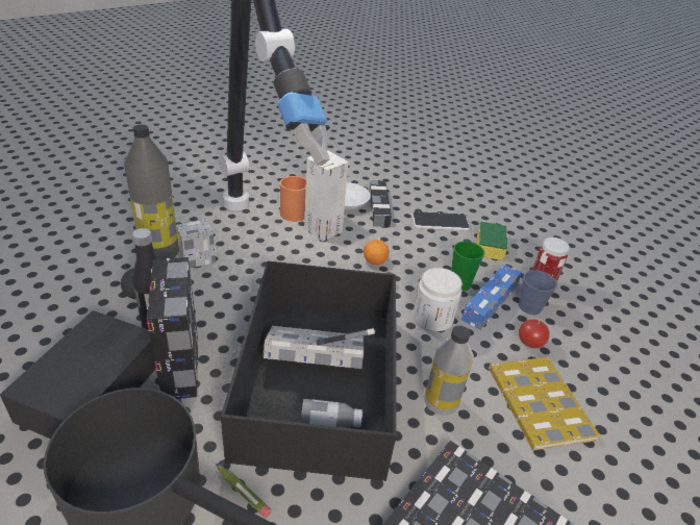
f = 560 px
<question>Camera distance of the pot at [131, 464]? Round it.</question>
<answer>87 centimeters</answer>
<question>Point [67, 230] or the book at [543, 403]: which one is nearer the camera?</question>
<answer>the book at [543, 403]</answer>
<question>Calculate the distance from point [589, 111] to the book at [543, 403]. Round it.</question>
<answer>160 centimeters</answer>
